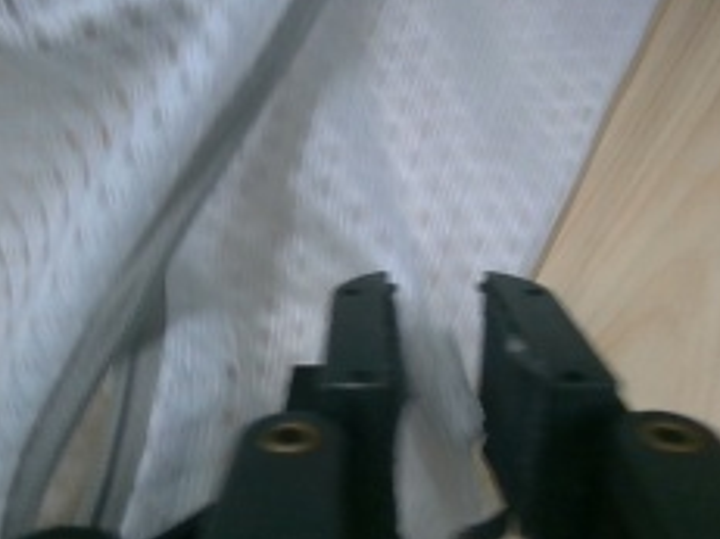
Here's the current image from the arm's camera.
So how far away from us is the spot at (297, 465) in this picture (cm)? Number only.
6.6
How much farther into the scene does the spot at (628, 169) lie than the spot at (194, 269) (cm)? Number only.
3.7
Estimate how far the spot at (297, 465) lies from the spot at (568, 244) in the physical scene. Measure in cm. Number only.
9.6
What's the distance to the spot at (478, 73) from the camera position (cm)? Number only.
14.3
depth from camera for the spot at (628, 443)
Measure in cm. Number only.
6.4
